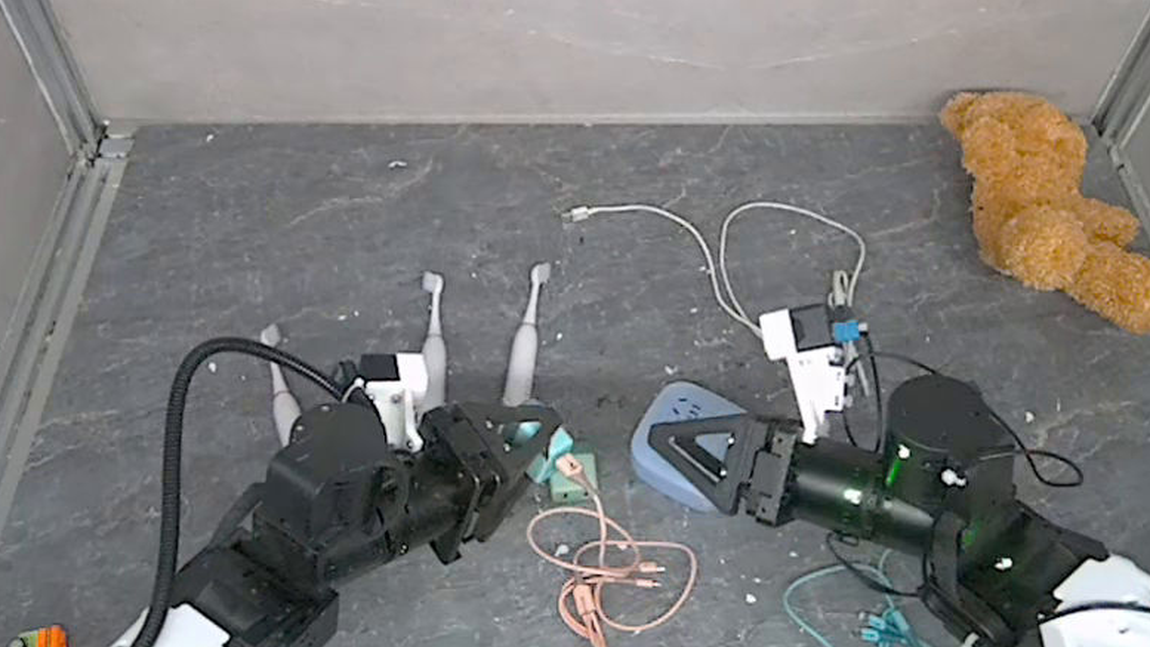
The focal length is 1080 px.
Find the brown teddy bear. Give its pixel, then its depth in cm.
(1026, 160), 108.5 cm
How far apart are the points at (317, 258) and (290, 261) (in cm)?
2.7
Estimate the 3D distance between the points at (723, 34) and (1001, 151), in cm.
31.5
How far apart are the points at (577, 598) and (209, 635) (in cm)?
37.4
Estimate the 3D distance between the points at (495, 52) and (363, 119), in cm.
18.0
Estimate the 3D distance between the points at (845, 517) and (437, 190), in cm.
62.3
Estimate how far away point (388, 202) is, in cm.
116.4
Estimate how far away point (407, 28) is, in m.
1.171
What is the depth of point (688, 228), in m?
1.131
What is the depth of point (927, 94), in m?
1.235
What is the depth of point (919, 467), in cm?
62.3
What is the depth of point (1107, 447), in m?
0.989
